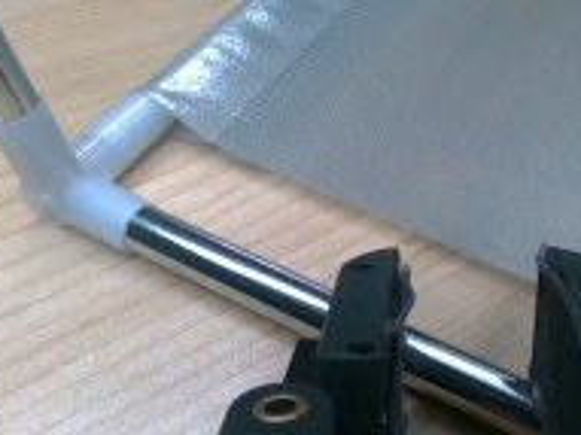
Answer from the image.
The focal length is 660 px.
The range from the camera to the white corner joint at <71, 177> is 14 cm.
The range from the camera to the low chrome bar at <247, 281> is 13 cm.
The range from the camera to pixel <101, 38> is 19 cm.
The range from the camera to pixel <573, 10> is 18 cm.
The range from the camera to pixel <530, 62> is 17 cm.
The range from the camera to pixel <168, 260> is 14 cm.
